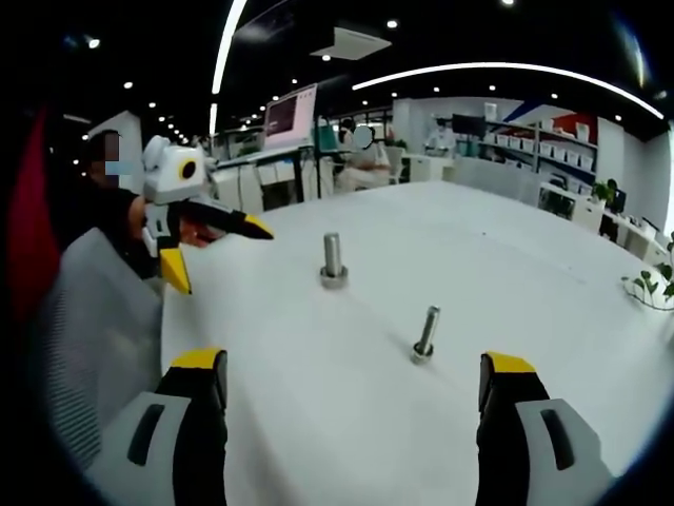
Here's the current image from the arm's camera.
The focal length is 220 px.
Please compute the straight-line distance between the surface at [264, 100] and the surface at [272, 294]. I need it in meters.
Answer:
approximately 5.359 m
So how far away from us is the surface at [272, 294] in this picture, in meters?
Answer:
approximately 0.272 m
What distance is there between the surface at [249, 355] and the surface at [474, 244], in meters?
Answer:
approximately 0.414 m
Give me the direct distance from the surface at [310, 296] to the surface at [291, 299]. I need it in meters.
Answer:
approximately 0.024 m
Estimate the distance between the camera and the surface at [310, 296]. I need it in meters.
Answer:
approximately 0.267 m
